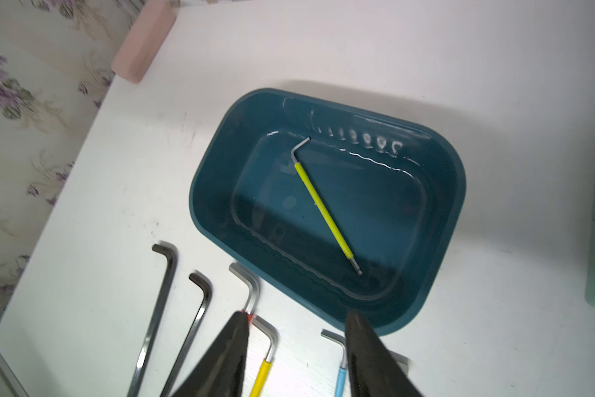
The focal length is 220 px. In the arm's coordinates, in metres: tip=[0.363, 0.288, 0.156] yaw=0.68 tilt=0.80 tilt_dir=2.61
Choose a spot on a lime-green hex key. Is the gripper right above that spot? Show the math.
Lime-green hex key: at (322, 206)
Going straight down, the gripper lands at: (341, 290)
Offset right in the image ~ -0.016 m
Offset up in the image ~ 0.082 m
Image right, in the arm's axes = (cos(yaw), sin(yaw)) = (cos(0.68), sin(0.68)) = (0.778, 0.629)
Image up, in the arm's axes = (-sin(yaw), cos(yaw)) = (-0.629, 0.778)
Move = offset right * image right + offset up * image up = -0.016 * (0.778, 0.629) + 0.082 * (-0.629, 0.778) = (-0.064, 0.054) m
New position = tip + move = (0.363, 0.288) + (-0.064, 0.054) = (0.299, 0.342) m
Length of the move = sqrt((-0.064)**2 + 0.054**2) = 0.084 m
Lined up (within 0.02 m)? 0.084 >= 0.02, so no
